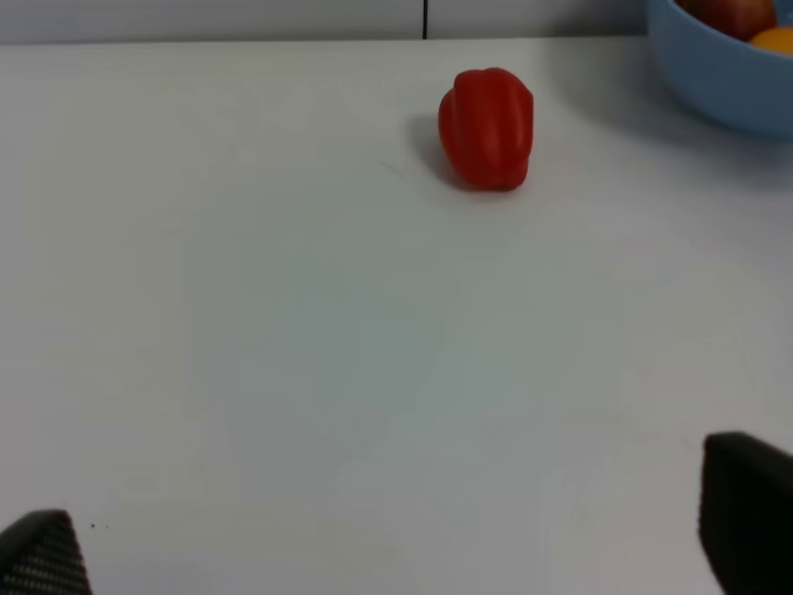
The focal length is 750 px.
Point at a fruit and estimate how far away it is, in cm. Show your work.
Position in the image: (486, 114)
Opposite edges: (486, 70), (486, 189)
Apparent size = 189 - 70 = 119 px
Actual size ≈ 8.3 cm
Depth = focal length × actual size / apparent size = 750 × 8.3 / 119 = 52.3 cm
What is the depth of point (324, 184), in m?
0.558
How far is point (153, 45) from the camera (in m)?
0.672
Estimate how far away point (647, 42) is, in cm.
66.7
